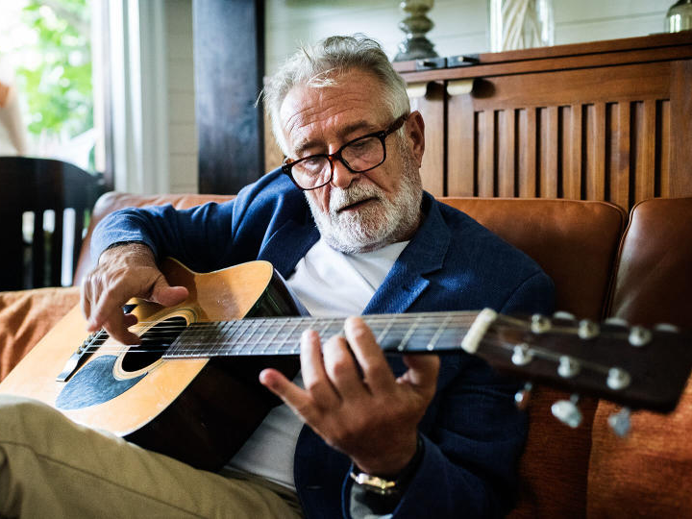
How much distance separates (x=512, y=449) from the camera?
1.22 m

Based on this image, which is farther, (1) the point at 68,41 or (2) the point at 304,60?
(1) the point at 68,41

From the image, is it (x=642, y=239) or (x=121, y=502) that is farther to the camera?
(x=642, y=239)

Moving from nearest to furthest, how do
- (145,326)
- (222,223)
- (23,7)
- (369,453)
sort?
(369,453) < (145,326) < (222,223) < (23,7)

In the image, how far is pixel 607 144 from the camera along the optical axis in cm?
202

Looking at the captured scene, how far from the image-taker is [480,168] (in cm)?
221

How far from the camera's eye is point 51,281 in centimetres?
302

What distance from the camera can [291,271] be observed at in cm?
169

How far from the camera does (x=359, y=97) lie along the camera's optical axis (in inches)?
60.9

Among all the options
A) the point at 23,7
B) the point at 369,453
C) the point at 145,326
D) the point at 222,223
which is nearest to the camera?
the point at 369,453

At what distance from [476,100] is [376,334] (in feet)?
4.42

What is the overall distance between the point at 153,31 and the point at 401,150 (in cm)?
227

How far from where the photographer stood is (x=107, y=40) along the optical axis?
11.1 feet

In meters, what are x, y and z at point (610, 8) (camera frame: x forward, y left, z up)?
(2.69, -0.89, 0.84)

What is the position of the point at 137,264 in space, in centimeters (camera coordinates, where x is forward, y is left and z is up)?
(156, 42, -1)

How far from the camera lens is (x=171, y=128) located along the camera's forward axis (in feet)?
11.8

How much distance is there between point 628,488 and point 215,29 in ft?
8.63

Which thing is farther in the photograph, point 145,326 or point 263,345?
point 145,326

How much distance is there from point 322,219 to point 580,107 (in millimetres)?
834

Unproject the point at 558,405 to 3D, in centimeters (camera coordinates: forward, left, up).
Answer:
(77, -20, -14)

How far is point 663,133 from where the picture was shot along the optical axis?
1938mm

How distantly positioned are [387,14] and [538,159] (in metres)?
1.29

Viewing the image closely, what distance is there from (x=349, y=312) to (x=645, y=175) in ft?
2.97
